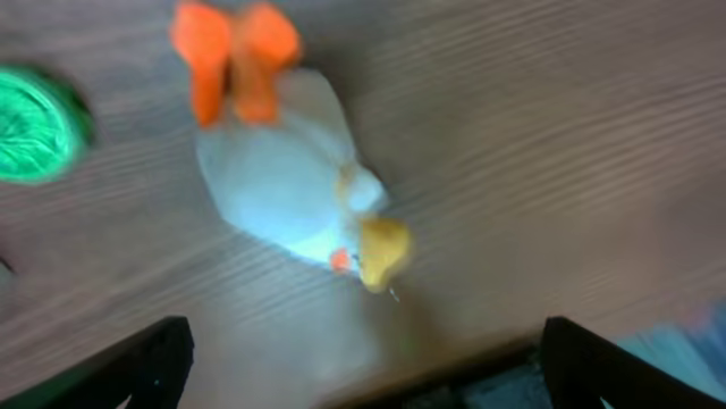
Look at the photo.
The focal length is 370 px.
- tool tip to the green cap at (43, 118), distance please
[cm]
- 17.5 centimetres
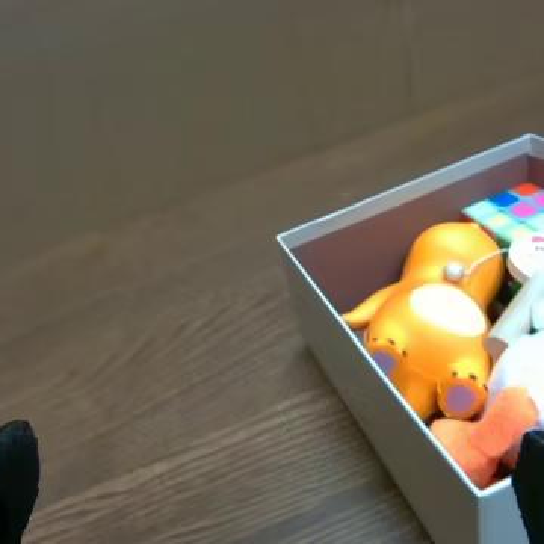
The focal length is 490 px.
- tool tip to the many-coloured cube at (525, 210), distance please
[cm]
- 28.5 centimetres
